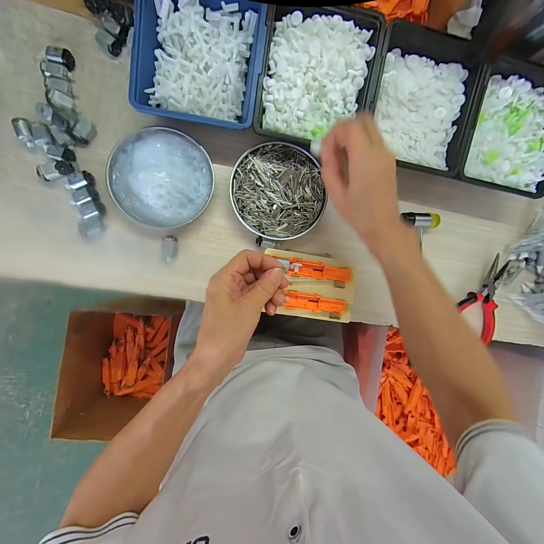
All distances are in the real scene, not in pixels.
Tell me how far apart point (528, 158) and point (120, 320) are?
1.006 metres

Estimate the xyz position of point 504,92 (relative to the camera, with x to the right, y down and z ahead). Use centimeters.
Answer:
(32.4, -25.0, 34.4)

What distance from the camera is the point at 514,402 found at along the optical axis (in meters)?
0.527

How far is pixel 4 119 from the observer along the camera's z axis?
31.9cm

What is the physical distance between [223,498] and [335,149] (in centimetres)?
36.9

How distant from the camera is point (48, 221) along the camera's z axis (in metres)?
0.326

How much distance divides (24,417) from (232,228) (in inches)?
47.63

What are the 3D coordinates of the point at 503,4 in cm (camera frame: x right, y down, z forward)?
(33.3, -38.4, 35.5)

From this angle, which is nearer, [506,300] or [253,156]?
[253,156]

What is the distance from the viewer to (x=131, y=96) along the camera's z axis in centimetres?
29.0

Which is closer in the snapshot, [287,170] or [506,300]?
[287,170]

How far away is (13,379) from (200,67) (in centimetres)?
125.1

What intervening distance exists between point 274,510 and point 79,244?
0.373 m

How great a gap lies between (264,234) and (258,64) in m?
0.204

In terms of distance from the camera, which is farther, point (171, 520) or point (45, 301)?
point (45, 301)

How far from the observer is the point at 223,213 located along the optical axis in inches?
14.09

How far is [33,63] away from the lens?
32.4 cm

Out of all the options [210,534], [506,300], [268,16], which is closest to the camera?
[210,534]

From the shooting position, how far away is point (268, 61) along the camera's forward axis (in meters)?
0.303

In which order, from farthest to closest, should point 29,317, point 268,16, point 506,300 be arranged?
point 29,317 → point 506,300 → point 268,16

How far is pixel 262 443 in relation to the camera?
30.5 cm

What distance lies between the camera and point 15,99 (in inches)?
12.61

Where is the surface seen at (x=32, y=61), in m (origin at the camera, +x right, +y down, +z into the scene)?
(-0.313, -0.275, 0.324)
